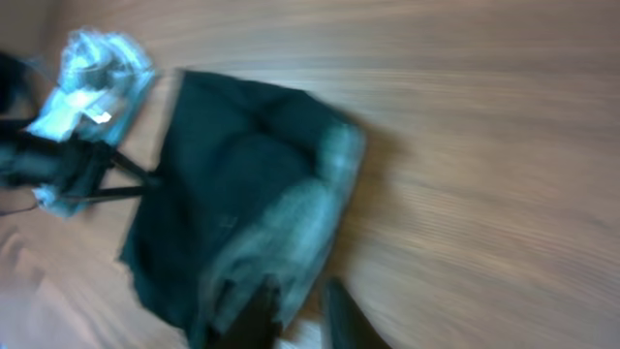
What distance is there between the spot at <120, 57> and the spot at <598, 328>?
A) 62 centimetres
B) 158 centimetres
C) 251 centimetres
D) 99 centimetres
A) 62 centimetres

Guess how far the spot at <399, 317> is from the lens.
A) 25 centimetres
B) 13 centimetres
A) 25 centimetres

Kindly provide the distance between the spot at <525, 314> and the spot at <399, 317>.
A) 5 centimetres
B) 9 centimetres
B) 9 centimetres

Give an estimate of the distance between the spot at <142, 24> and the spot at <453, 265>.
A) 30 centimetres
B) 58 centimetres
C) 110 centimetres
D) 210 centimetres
B) 58 centimetres

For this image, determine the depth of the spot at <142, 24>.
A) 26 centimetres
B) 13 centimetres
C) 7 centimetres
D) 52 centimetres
D) 52 centimetres

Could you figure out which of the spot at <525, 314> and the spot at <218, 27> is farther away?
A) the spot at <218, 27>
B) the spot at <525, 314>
A) the spot at <218, 27>

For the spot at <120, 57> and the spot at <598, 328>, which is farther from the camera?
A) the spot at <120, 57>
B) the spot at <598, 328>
A) the spot at <120, 57>

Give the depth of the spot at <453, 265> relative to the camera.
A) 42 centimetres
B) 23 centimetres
B) 23 centimetres

